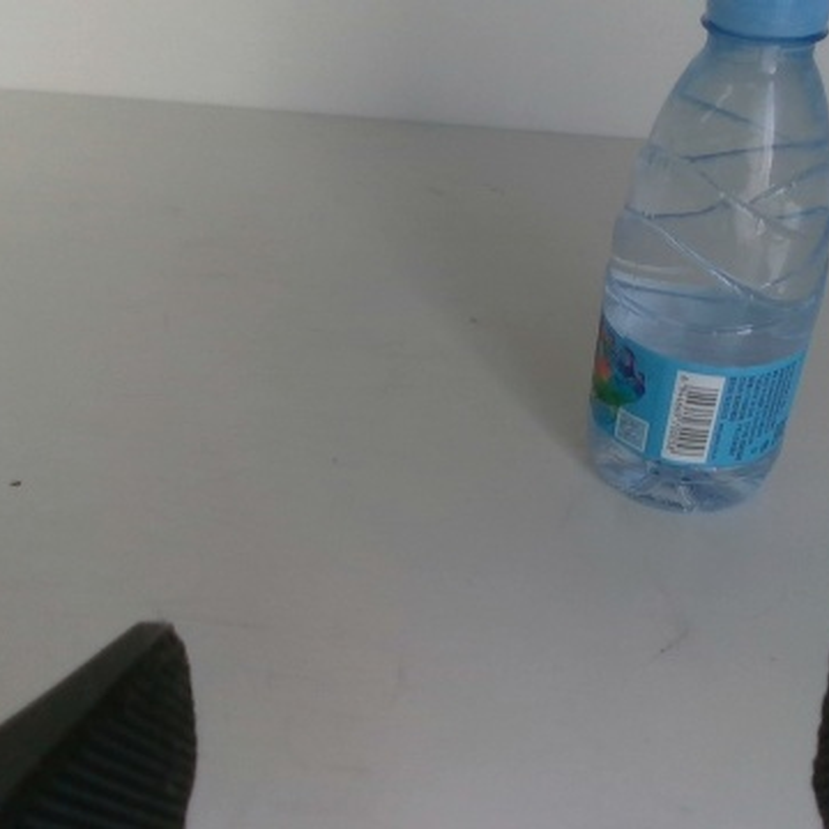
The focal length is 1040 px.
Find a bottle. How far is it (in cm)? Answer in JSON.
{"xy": [721, 233], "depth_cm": 28.1}
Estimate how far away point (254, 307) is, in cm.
44.5
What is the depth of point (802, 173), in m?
0.275
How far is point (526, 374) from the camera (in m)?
0.411
